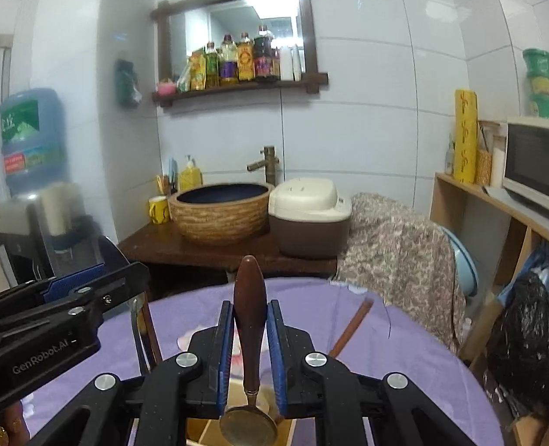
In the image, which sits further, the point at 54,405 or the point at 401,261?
the point at 401,261

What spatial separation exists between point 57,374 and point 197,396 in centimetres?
5.3

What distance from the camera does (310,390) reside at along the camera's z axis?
0.214 ft

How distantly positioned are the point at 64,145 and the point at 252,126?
2.603 feet

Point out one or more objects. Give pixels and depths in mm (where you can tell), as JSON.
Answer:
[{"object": "cloth-covered chair", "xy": [393, 246], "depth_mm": 684}, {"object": "loose brown chopstick", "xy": [352, 328]}, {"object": "round table", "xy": [442, 391], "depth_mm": 288}, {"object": "brass spoon", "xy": [249, 308], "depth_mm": 111}]

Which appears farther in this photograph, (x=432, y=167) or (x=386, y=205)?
(x=432, y=167)

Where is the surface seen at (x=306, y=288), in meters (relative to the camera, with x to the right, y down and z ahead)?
(0.069, 0.141, 0.562)

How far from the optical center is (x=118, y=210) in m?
0.903

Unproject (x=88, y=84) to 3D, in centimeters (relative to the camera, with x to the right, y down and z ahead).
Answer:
(-65.4, -52.4, 70.3)

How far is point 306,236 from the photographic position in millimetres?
701

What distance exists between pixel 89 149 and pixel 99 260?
462 millimetres

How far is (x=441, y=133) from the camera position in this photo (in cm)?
97.8

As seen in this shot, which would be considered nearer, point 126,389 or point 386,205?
point 126,389

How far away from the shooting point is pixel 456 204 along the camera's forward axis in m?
1.044

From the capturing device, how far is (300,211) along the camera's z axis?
680 millimetres

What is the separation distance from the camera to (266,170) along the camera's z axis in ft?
3.503

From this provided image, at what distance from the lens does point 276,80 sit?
93.6 cm

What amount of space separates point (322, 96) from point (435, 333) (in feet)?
3.261
